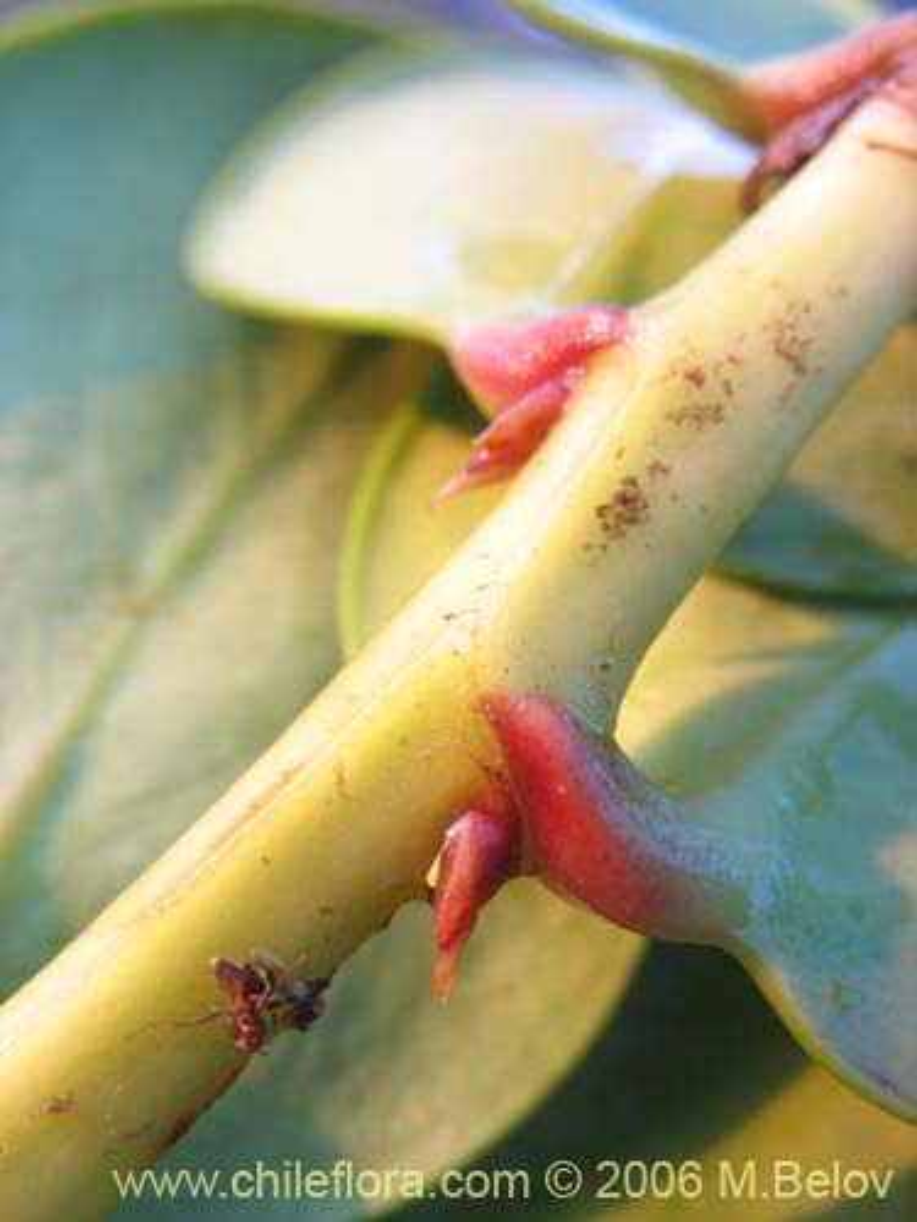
(1) Does the broad green leaf at 453,189 lie beyond 9.5cm of the camera? (yes/no)
Solution: no
(2) Does the brown scale on stem at 265,1000 lie beyond 5.5cm of the camera? (yes/no)
Solution: no
(3) Does point 189,1015 lie beyond 2.2cm of the camera? (yes/no)
Solution: yes
(4) Does point 6,414 lie beyond 2.7cm of the camera? (yes/no)
Solution: yes
(5) Does point 573,436 lie beyond 10cm of the camera? (yes/no)
Solution: no
